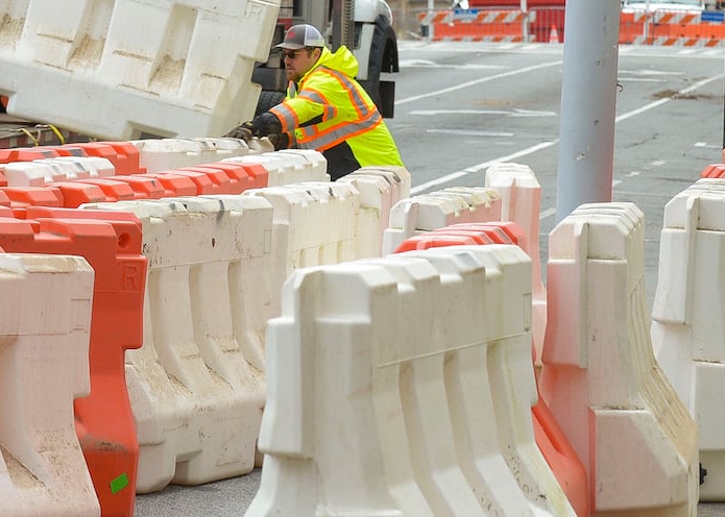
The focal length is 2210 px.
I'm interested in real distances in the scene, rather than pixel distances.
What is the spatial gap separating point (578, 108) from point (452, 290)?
546 cm

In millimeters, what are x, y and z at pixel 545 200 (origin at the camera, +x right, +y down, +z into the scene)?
(1674, -531, 20309)

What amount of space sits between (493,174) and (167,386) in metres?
1.90

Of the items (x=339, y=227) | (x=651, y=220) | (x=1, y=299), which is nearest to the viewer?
(x=1, y=299)

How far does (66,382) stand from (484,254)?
4.87 feet

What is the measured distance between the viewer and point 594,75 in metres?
11.0

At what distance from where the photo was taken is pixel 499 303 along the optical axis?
5.98 metres

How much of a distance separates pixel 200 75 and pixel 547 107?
2018 cm

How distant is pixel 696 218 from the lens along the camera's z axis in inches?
319

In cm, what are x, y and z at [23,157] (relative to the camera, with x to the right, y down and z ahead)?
(-165, -49, 1075)

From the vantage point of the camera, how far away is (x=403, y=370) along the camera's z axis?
549 centimetres

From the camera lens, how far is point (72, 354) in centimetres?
675

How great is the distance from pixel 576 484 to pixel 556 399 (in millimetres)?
319

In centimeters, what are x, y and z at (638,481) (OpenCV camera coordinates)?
(87, 70, 698)

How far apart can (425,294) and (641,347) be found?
1853mm

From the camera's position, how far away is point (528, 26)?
56.4 m

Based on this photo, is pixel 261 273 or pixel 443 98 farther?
pixel 443 98

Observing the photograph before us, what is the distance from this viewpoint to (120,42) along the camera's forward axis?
43.1 ft

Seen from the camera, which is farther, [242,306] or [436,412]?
[242,306]

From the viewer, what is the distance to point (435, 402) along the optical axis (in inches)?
223

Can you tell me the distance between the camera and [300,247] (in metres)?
9.42

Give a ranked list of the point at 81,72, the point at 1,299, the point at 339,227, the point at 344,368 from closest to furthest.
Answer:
the point at 344,368 → the point at 1,299 → the point at 339,227 → the point at 81,72

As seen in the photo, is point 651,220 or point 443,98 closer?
point 651,220
